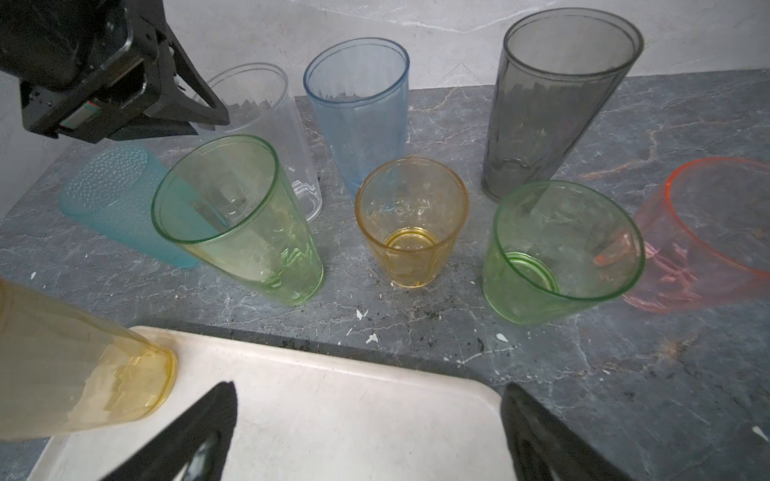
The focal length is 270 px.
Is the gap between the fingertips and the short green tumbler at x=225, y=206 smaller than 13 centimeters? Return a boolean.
false

